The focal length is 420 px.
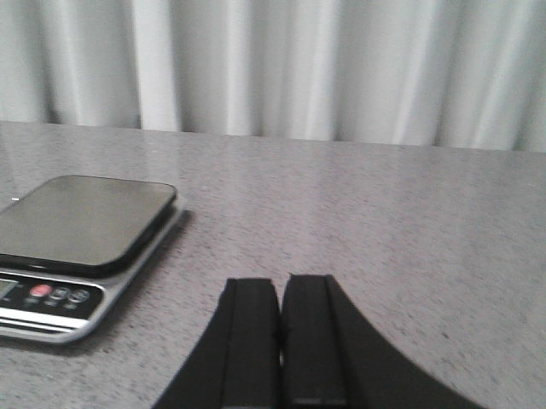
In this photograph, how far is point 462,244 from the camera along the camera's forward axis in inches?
16.22

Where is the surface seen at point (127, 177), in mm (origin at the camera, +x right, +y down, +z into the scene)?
(-180, -22, 533)

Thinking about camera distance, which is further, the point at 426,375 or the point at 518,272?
the point at 518,272

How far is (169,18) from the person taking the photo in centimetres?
62.2

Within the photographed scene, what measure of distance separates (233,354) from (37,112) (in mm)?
775

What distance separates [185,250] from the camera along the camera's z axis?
0.390 meters

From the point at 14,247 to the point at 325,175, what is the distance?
0.360 meters

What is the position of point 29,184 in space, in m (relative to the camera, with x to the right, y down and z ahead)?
(-0.288, -0.012, 0.507)

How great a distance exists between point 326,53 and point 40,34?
46.0 cm

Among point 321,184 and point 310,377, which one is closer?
point 310,377

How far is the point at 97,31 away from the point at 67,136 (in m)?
0.171

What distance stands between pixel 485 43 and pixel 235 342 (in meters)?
0.677

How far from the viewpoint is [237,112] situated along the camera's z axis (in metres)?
0.686

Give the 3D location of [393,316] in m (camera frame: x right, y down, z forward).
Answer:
(0.093, 0.092, 0.320)

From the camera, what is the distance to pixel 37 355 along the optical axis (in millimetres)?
276

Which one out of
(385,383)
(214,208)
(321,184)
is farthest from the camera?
(321,184)

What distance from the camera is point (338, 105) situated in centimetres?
68.0

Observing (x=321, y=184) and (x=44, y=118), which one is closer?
(x=321, y=184)

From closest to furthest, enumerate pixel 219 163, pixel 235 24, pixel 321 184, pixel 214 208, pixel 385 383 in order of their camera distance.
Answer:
pixel 385 383 < pixel 214 208 < pixel 321 184 < pixel 219 163 < pixel 235 24

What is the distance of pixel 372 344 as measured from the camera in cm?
7.9

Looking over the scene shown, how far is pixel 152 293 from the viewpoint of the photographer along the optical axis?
335 millimetres

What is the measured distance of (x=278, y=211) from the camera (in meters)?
0.463

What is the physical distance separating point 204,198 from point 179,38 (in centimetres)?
29.8
